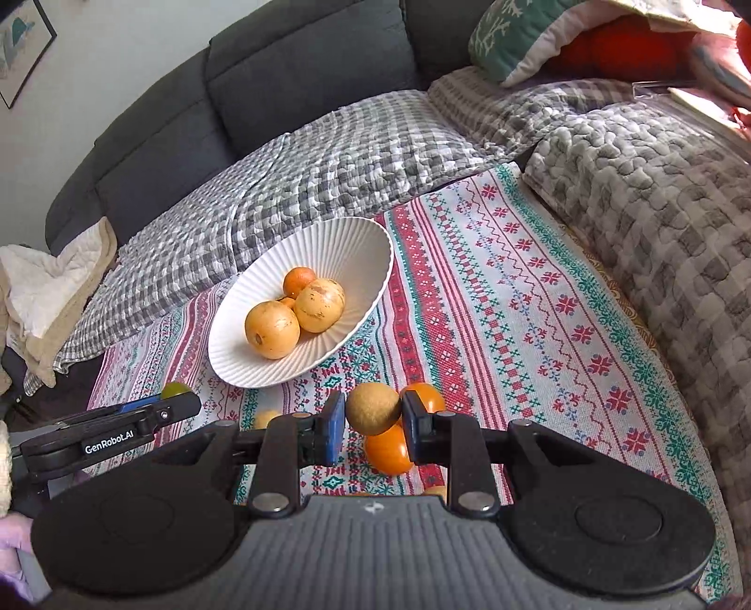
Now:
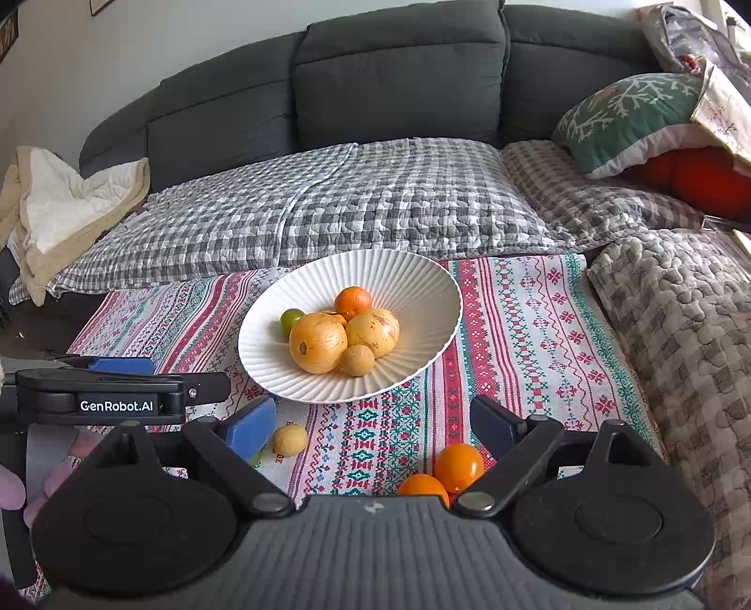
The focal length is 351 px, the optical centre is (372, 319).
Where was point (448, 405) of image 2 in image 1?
[402, 350]
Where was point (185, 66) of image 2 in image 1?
[111, 120]
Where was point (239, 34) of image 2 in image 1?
[149, 73]
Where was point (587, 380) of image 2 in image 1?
[541, 284]
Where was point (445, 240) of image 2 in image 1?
[376, 193]
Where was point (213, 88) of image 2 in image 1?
[142, 130]
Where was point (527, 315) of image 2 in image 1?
[469, 238]
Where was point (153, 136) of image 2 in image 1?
[105, 194]
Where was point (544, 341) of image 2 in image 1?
[490, 258]
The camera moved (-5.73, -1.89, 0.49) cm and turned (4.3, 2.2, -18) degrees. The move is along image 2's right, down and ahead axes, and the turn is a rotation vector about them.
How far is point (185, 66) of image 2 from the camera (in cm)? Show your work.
In image 1: (111, 120)
Lens distortion: too large to triangulate
Estimated depth ≈ 93.4 cm
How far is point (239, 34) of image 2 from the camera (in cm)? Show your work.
In image 1: (149, 73)
Lens distortion: too large to triangulate
Estimated depth ≈ 86.2 cm
